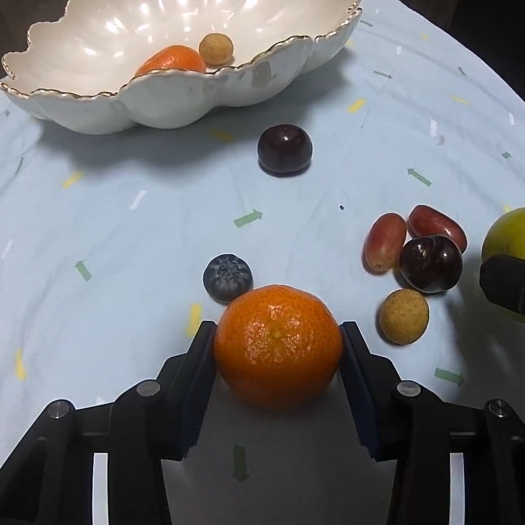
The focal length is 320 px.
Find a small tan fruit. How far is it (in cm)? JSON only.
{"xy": [403, 313], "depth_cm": 11.6}
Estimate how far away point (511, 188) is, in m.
0.167
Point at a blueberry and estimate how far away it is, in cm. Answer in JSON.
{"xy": [228, 276], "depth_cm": 13.0}
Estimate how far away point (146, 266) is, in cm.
14.2
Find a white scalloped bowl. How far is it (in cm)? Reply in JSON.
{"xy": [285, 18], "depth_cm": 23.7}
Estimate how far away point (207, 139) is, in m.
0.181
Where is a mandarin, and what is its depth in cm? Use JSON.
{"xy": [277, 346], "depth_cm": 9.5}
